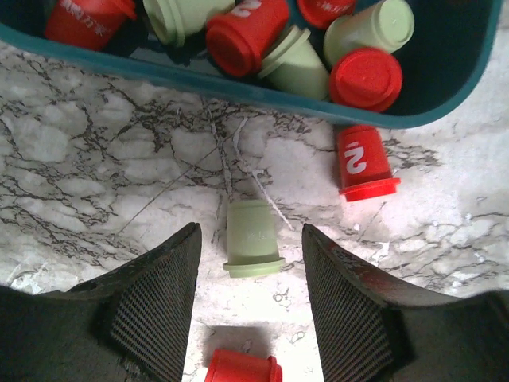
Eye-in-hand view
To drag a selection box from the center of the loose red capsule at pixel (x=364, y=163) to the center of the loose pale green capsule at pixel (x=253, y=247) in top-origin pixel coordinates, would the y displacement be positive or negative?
Positive
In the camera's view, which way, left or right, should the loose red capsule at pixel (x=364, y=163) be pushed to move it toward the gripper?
Left
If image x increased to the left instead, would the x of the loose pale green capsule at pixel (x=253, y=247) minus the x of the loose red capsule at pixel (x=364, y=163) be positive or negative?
Positive
